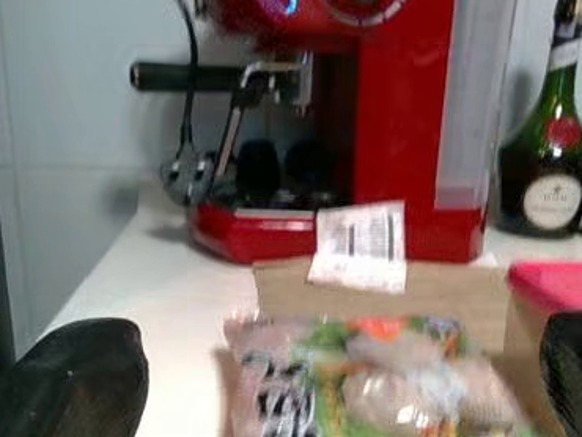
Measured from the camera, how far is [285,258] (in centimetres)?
51.7

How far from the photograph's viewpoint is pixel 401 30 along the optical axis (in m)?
0.50

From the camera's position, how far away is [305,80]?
55.3cm

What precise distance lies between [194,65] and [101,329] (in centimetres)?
51.0

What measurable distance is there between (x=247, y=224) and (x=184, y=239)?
7.8cm

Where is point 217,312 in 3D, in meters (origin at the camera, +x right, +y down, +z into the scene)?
(-0.047, 0.062, 0.412)

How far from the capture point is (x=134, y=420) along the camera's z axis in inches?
3.75

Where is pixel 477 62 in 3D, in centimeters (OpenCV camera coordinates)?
(14.8, -12.3, 51.8)

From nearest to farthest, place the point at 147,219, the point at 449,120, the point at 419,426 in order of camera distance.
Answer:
1. the point at 419,426
2. the point at 449,120
3. the point at 147,219

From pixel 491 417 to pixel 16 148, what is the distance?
592mm

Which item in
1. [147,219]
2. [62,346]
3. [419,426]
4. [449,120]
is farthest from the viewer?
[147,219]

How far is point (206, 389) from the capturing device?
30.1cm

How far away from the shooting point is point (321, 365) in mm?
273

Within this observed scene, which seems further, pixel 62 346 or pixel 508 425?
pixel 508 425

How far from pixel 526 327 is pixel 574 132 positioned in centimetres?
44.0

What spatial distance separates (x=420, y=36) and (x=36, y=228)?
45.5 cm

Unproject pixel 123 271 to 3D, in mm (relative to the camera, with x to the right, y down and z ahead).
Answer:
(-126, 41, 482)

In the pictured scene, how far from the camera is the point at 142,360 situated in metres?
0.10

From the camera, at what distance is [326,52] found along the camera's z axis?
0.52 meters

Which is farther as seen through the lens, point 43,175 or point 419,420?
point 43,175

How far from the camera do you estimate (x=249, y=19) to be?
51.0cm

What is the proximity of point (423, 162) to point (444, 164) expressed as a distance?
0.02 meters

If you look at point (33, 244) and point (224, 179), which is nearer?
point (224, 179)
